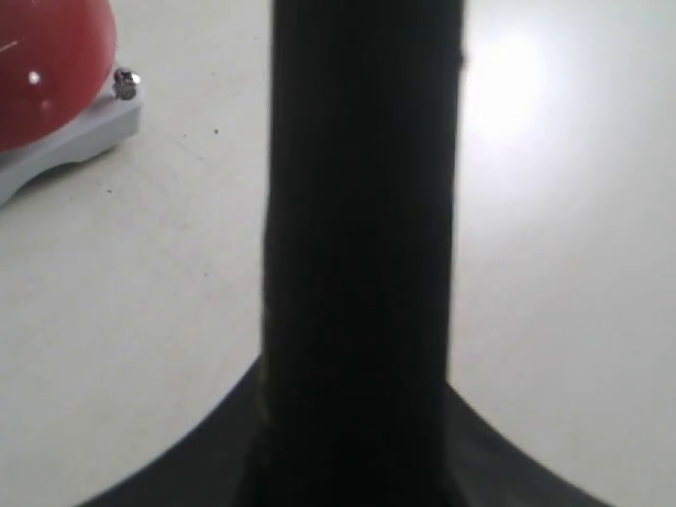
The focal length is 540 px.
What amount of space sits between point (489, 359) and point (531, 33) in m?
0.224

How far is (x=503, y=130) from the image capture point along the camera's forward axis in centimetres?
30.9

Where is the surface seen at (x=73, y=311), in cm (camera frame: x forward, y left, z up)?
(18.4, 8.9, -1.9)

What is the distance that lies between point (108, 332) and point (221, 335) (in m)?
0.038

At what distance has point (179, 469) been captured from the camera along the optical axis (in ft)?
0.222

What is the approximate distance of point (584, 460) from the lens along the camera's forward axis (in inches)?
10.17

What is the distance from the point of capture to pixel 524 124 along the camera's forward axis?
0.320m

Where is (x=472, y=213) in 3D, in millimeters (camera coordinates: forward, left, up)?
(278, -69, 20)

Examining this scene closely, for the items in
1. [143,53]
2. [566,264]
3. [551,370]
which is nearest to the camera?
[143,53]

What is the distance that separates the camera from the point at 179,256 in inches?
8.07

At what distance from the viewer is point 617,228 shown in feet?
1.067

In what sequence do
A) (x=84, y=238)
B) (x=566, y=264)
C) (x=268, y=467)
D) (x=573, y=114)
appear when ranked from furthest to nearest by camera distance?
1. (x=573, y=114)
2. (x=566, y=264)
3. (x=84, y=238)
4. (x=268, y=467)

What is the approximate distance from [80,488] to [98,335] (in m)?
0.047

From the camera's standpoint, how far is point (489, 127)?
1.001ft

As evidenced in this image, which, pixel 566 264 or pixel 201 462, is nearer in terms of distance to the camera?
pixel 201 462

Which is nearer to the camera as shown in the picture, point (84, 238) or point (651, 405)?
point (84, 238)

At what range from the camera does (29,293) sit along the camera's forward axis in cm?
18.0

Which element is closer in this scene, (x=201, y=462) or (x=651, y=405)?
(x=201, y=462)

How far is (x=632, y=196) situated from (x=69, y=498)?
337 millimetres

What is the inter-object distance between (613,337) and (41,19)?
29.2 cm

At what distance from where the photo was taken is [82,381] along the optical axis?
0.588 ft

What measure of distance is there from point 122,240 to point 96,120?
0.043 meters

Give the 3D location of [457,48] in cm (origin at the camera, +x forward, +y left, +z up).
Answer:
(31.3, -7.0, 11.9)
